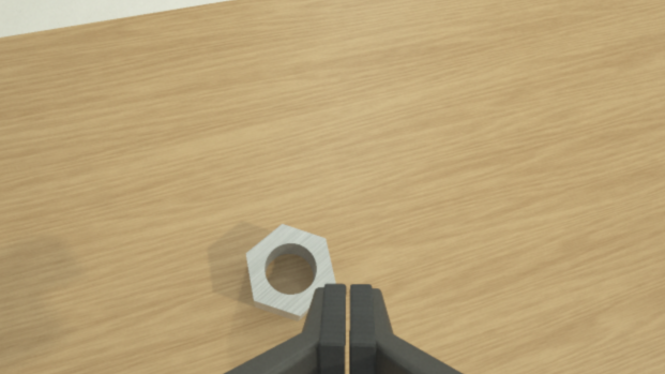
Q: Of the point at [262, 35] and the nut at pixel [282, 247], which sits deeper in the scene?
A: I think the point at [262, 35].
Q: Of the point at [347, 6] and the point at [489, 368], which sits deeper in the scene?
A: I think the point at [347, 6].
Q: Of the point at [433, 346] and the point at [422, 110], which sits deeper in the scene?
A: I think the point at [422, 110].
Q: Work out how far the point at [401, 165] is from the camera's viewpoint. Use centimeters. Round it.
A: That's 29 cm.
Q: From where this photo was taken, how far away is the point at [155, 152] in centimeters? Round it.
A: 27 cm or so.
